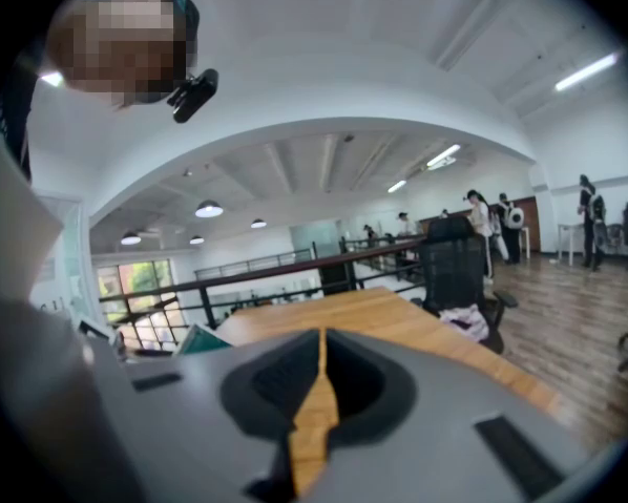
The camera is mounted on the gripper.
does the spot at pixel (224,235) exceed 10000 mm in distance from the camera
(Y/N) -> N
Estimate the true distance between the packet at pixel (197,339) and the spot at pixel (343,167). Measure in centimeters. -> Around 572.1 cm.
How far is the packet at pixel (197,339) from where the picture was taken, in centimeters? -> It's 21.8 cm away.
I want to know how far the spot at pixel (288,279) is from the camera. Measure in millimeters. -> Approximately 6962 mm.
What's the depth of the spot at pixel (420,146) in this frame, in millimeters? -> I'd estimate 3365 mm.
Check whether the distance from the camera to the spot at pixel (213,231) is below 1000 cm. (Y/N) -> Y
